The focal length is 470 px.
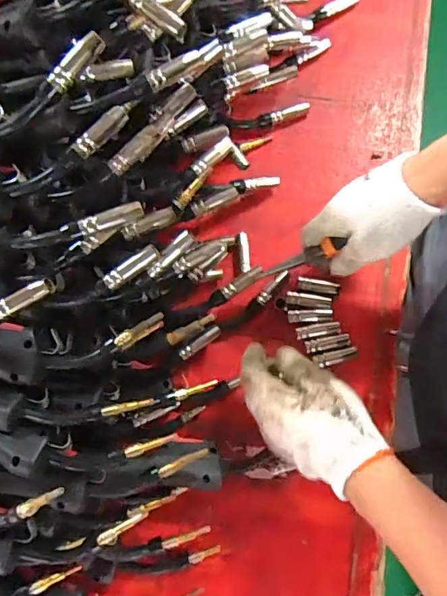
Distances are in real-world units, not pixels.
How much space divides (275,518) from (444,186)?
1.260 ft

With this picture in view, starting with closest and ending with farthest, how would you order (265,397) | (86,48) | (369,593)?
(86,48) < (265,397) < (369,593)

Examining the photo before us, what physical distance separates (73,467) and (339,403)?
24.0 cm

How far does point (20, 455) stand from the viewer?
418mm

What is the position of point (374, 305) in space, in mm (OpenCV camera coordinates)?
(182, 9, 571)

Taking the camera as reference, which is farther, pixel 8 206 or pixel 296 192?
pixel 296 192

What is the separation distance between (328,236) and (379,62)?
31.7 cm

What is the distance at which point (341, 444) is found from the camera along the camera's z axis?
0.38 metres

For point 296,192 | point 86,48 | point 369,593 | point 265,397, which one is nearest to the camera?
point 86,48

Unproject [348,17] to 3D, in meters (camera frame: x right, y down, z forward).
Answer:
(0.170, -0.380, 0.641)

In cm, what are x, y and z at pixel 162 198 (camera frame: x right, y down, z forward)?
(-6.6, -10.7, 50.9)

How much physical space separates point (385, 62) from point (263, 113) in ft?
0.60

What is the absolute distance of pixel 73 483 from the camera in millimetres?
439

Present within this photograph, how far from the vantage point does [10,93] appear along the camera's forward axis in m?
0.42

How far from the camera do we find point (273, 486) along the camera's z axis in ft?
1.76

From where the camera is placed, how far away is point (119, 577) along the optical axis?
536 mm

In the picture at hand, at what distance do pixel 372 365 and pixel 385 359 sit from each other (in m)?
0.02

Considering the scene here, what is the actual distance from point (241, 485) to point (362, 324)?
237 millimetres

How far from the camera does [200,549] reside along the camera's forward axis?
20.35 inches

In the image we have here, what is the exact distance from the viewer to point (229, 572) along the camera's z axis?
0.53 m

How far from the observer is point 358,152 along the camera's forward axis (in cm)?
62.0

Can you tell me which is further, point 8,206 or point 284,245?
point 284,245
